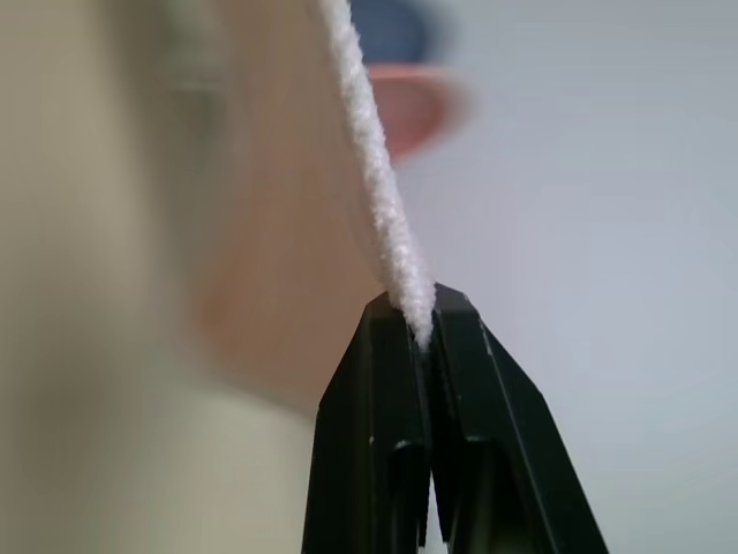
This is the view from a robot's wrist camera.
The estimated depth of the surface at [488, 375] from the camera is 3 inches.
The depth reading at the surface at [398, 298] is 3 inches.
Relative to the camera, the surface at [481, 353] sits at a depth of 3 inches.
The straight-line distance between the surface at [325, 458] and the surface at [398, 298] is 1 inch.
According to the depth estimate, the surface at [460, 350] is 3 inches from the camera.
